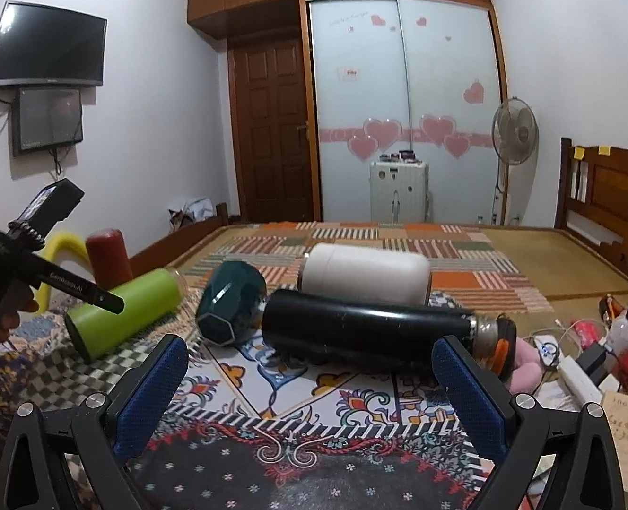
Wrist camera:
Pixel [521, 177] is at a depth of 1616mm.
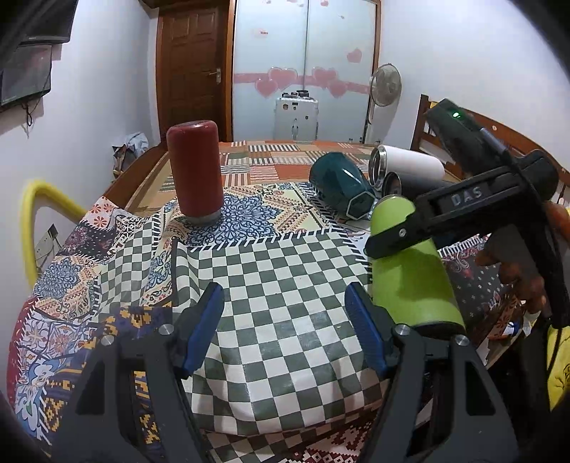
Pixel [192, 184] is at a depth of 223mm.
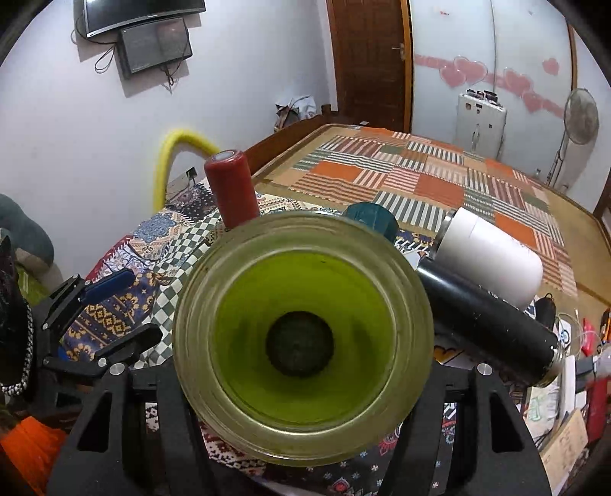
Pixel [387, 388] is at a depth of 65mm.
